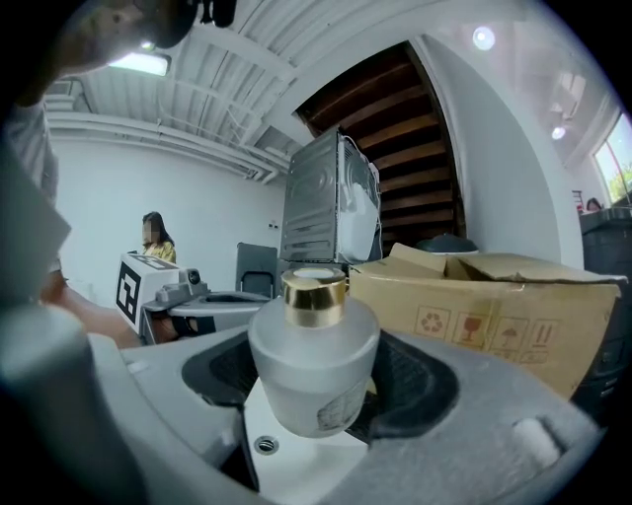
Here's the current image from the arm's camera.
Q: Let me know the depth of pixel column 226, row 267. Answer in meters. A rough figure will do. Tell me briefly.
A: Along the camera's viewing axis, pixel column 226, row 267 is 2.0 m out.
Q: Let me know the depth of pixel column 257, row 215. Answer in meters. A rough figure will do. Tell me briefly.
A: Along the camera's viewing axis, pixel column 257, row 215 is 2.4 m out.
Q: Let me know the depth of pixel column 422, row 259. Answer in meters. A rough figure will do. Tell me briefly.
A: Along the camera's viewing axis, pixel column 422, row 259 is 0.6 m out.
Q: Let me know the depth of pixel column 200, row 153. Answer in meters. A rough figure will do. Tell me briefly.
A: Along the camera's viewing axis, pixel column 200, row 153 is 1.6 m out.
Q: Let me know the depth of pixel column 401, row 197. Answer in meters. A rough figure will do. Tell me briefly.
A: Along the camera's viewing axis, pixel column 401, row 197 is 1.8 m out.
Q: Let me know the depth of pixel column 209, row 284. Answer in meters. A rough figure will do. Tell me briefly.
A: Along the camera's viewing axis, pixel column 209, row 284 is 1.8 m out.
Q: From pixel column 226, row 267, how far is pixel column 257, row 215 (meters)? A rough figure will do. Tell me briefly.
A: Going straight from pixel column 226, row 267 to pixel column 257, row 215 covers 1.0 m.
